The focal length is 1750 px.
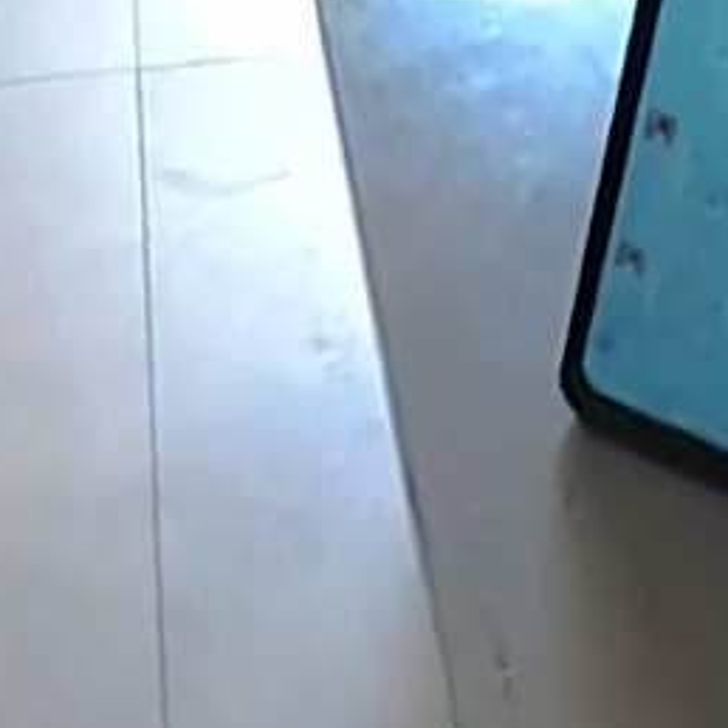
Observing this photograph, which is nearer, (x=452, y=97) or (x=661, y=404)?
(x=661, y=404)

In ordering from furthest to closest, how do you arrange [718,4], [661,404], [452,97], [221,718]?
1. [221,718]
2. [452,97]
3. [661,404]
4. [718,4]

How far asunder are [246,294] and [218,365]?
69 mm

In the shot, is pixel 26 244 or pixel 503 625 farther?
pixel 26 244

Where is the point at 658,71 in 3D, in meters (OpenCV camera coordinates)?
(0.059, -0.059, 0.351)

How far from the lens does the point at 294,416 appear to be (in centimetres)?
118.8

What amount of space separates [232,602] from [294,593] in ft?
0.140

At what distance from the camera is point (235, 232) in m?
1.377

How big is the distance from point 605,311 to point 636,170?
3.4 cm

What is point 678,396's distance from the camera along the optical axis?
377mm

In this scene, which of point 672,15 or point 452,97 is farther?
point 452,97

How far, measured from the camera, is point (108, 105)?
4.832 feet

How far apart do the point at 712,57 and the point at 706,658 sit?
0.392ft

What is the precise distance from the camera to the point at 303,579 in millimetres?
1080

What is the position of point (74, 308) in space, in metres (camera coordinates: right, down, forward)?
(-0.225, -0.043, 1.356)

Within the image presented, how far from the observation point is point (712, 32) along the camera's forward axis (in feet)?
1.124

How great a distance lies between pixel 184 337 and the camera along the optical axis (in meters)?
1.326

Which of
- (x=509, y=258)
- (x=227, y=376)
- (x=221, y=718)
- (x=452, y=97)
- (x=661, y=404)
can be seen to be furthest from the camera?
(x=227, y=376)

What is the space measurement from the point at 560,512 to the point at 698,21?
0.362 ft

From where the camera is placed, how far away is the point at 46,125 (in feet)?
4.734

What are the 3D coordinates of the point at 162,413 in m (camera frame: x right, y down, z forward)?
(-0.145, 0.036, 1.258)

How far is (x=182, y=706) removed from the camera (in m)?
1.065

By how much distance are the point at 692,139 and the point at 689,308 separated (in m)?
0.037
